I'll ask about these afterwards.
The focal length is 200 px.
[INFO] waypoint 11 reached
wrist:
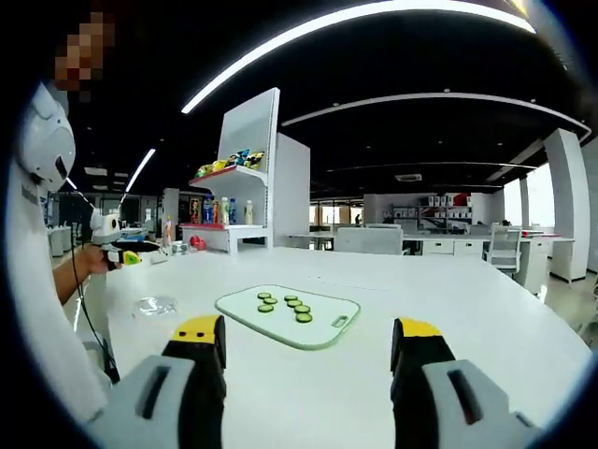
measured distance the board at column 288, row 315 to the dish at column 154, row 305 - 0.310 m
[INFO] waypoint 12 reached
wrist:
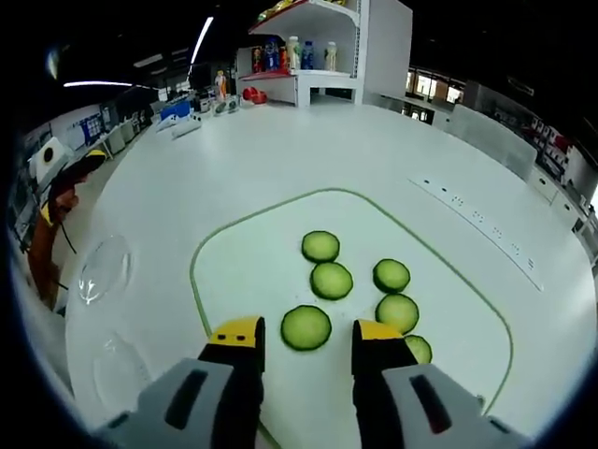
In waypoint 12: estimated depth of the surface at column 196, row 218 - 0.206 m
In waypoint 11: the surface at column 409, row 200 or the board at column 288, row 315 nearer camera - The board at column 288, row 315
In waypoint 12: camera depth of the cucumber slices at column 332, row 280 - 0.143 m
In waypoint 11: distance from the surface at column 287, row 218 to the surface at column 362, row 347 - 3.088 m
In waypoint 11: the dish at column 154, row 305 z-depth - 0.310 m
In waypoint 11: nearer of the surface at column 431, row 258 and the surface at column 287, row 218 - The surface at column 431, row 258
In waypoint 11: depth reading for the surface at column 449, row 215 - 4.608 m
